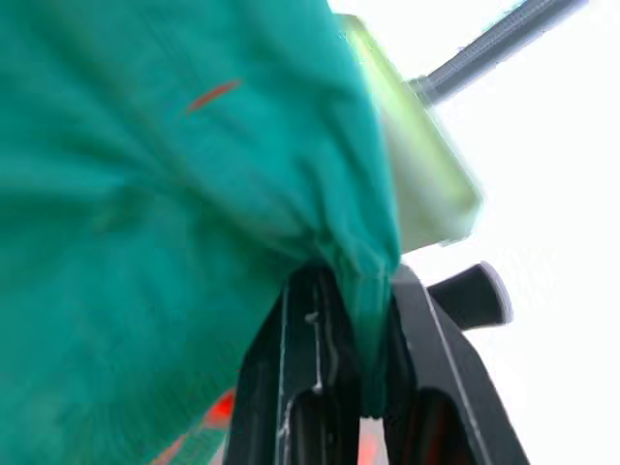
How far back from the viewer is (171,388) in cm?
10.2

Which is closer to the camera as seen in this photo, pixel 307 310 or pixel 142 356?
pixel 307 310

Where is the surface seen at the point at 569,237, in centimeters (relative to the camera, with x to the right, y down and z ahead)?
(39.1, 0.8, 57.2)

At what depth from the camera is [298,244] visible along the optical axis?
0.267 feet

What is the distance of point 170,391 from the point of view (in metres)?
0.102

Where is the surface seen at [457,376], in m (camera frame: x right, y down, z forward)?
(0.024, 0.024, 0.062)

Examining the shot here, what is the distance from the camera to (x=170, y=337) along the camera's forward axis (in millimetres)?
104

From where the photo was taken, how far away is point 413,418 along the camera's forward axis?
0.202 feet

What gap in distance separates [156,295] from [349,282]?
0.199 ft

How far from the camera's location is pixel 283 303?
0.069 metres

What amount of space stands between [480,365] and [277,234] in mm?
46

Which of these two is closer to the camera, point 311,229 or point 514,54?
point 311,229

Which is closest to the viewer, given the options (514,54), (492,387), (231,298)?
(492,387)

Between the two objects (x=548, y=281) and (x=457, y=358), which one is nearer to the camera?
(x=457, y=358)

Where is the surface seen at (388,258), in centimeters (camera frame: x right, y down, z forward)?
(1.5, 0.5, 7.4)

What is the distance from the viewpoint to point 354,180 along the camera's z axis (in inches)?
2.98

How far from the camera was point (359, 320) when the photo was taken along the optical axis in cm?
7.1

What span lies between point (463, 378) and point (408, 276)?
0.020 metres

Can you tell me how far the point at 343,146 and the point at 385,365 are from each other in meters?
0.043

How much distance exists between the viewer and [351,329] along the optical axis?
6.8 centimetres

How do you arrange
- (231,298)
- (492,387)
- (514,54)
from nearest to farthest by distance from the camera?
(492,387) < (231,298) < (514,54)
